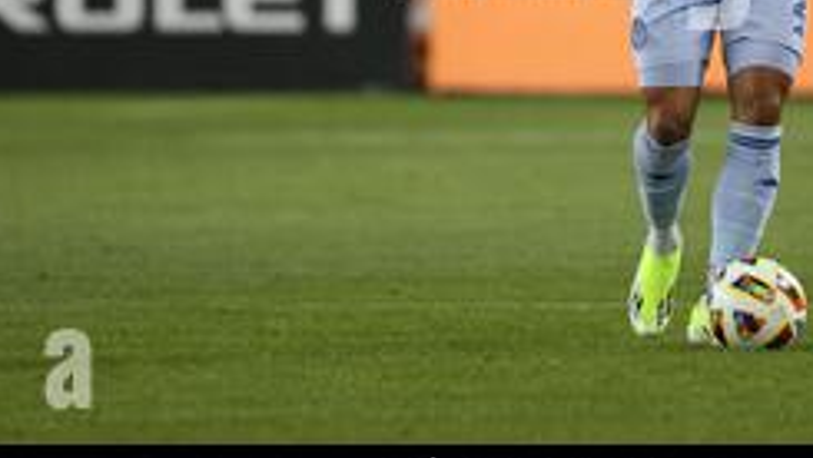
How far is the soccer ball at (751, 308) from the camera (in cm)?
1074.6
